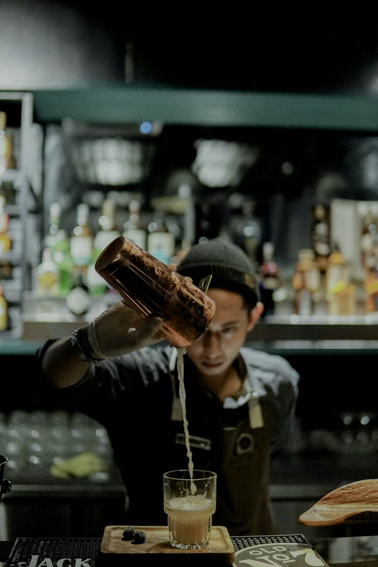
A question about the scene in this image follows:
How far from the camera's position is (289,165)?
128 inches

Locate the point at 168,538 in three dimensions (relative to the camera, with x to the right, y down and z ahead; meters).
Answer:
(-0.04, 0.51, 1.15)

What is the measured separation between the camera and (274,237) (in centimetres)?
319

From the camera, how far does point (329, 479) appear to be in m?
2.66

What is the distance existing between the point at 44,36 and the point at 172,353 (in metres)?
1.62

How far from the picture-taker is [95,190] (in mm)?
3170

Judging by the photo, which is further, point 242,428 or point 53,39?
point 53,39

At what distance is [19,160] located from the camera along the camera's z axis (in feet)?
10.2

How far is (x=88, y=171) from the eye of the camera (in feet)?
10.4

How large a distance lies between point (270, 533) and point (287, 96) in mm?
1842

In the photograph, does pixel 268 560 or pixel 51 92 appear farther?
pixel 51 92

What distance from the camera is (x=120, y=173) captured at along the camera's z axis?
3.19 m

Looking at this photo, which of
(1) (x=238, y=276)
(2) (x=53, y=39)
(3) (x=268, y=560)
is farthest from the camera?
(2) (x=53, y=39)

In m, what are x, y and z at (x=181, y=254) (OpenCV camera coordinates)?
(-0.04, -0.15, 2.96)

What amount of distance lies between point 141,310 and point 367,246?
2291mm

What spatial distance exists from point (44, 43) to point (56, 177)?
759 mm

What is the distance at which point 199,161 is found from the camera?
3217 mm

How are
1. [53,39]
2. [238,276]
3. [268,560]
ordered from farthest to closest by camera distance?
1. [53,39]
2. [238,276]
3. [268,560]

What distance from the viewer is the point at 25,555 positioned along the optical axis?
112 centimetres

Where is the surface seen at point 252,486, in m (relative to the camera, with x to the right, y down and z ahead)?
(0.19, 0.61, 1.75)

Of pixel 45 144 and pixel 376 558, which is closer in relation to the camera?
pixel 376 558

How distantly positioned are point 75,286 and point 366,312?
1474 millimetres

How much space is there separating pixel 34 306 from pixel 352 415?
1.72 meters
